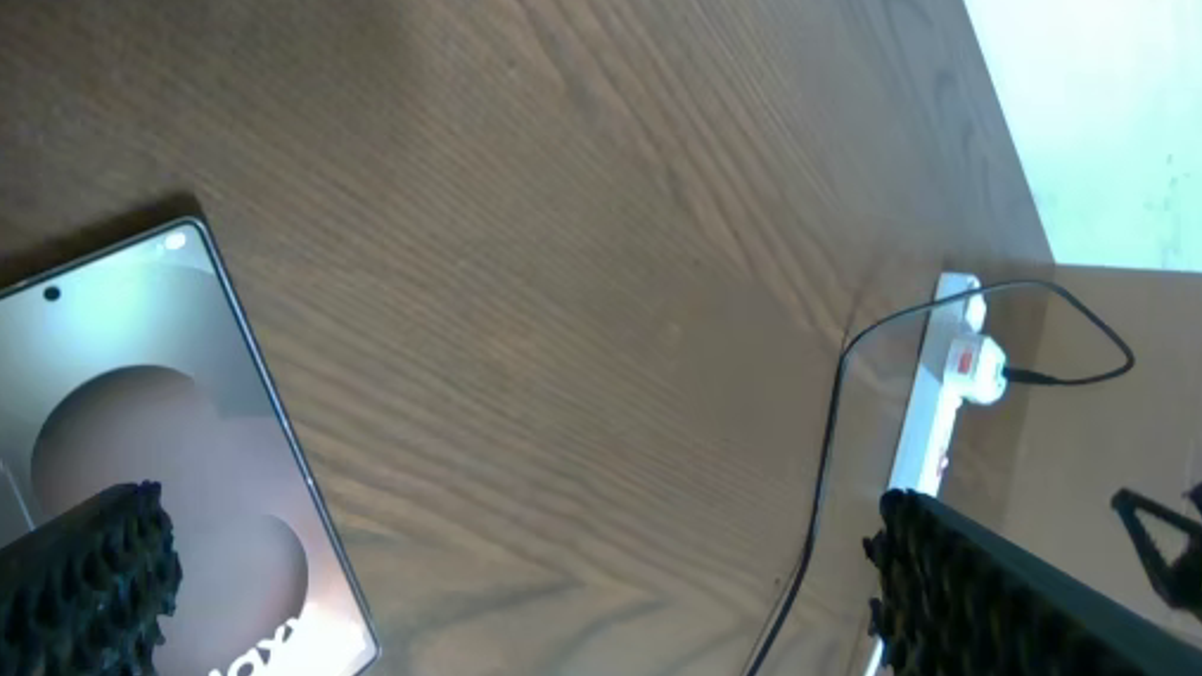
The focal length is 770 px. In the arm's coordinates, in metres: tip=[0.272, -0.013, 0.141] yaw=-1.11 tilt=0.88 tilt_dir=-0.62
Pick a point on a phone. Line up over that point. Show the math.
Phone: pixel (86, 385)
Going straight down, the gripper lands at: (124, 359)
Error right in the image ≈ -0.008 m
Error up in the image ≈ -0.006 m
Image right, in the arm's axes = (cos(yaw), sin(yaw)) = (cos(-1.11), sin(-1.11)) = (0.445, -0.896)
Image up, in the arm's axes = (-sin(yaw), cos(yaw)) = (0.896, 0.445)
Move = error right · image right + error up · image up = -0.008 · (0.445, -0.896) + (-0.006) · (0.896, 0.445) = (-0.009, 0.004) m
Target = tip + move = (0.272, -0.013) + (-0.009, 0.004) = (0.263, -0.009) m
Distance to move = √((-0.009)² + 0.004²) = 0.010 m
Already lined up (within 0.02 m)? 0.010 < 0.02, so yes
